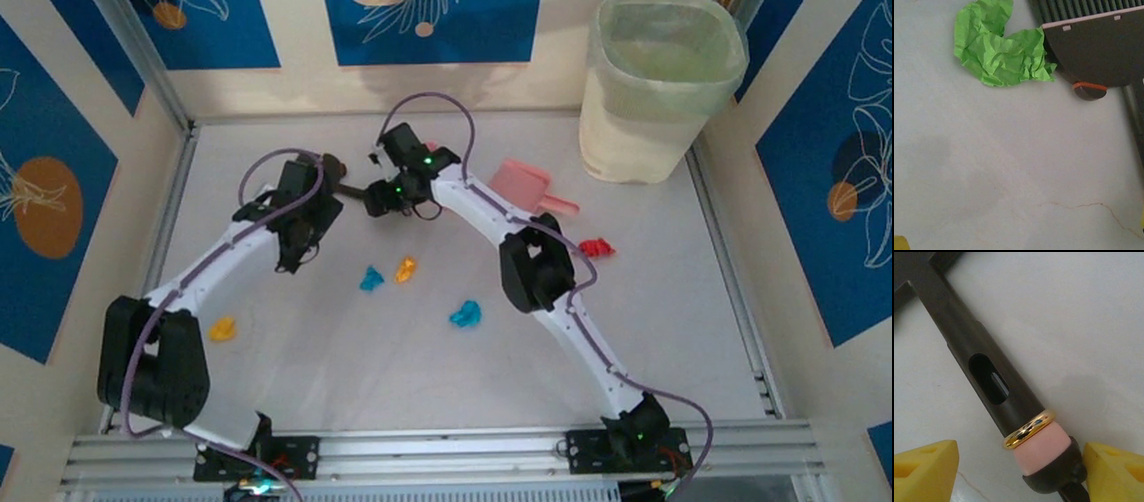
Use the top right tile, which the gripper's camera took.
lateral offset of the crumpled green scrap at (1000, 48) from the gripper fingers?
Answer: 25 mm to the left or so.
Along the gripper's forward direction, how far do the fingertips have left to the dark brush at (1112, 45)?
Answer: Roughly 171 mm.
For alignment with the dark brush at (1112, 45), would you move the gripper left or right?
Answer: Looks like right.
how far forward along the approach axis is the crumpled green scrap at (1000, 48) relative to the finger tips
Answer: It's 125 mm.
